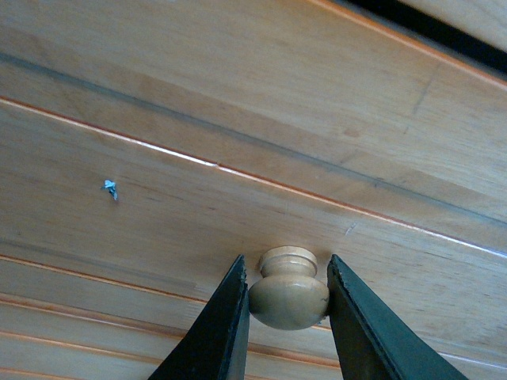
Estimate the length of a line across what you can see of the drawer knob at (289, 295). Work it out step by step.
Actual size: about 2.4 cm
Edge pixels: (289, 246), (289, 330)
Size in pixels = 330 - 246 = 84 px
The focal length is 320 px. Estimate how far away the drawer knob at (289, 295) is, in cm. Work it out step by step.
Depth = focal length * actual size / size in pixels = 320 * 2.4 / 84 = 9.1 cm
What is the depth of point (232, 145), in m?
0.072
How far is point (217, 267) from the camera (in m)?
0.106
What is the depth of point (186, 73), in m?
0.060
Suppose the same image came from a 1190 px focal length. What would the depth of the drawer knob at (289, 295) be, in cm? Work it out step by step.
Depth = focal length * actual size / size in pixels = 1190 * 2.4 / 84 = 34.0 cm
